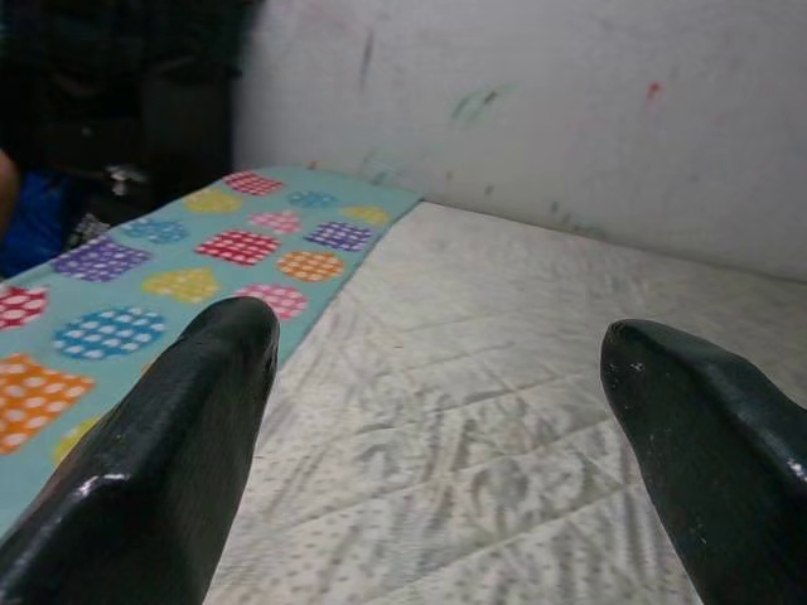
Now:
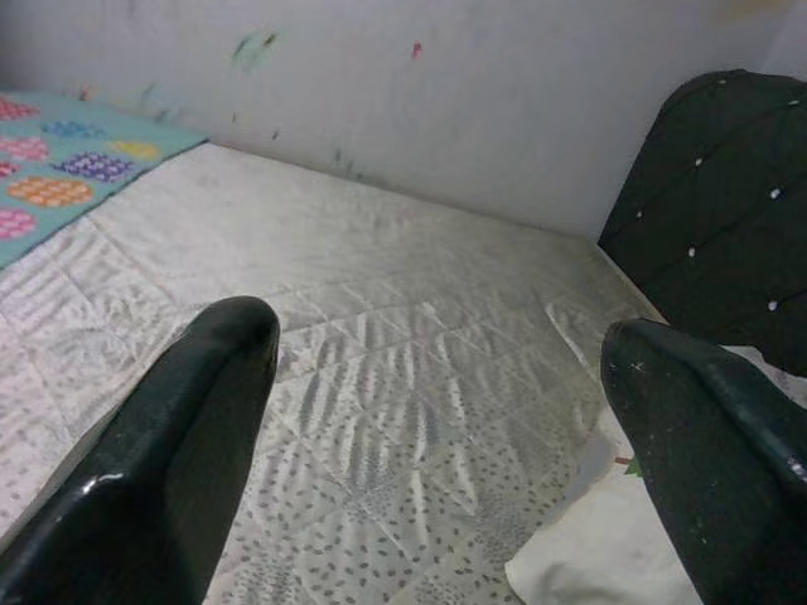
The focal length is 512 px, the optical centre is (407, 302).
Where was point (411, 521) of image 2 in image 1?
out of view
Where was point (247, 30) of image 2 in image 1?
[468, 90]
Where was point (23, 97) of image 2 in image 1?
[269, 172]
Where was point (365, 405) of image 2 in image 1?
hidden
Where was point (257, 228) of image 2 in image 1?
[500, 298]
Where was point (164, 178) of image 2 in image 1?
[397, 244]
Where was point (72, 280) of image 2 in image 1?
[351, 365]
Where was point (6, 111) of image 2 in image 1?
[260, 187]
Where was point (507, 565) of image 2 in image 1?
out of view
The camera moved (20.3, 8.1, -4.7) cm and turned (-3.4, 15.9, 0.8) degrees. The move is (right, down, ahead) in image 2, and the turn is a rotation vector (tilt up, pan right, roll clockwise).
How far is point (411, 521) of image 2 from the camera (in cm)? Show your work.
Match in image 1: out of view, so can't triangulate
Depth by eye ~ 52.6 cm
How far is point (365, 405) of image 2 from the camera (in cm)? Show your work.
Match in image 1: hidden, so can't triangulate
Depth by eye ~ 65.9 cm
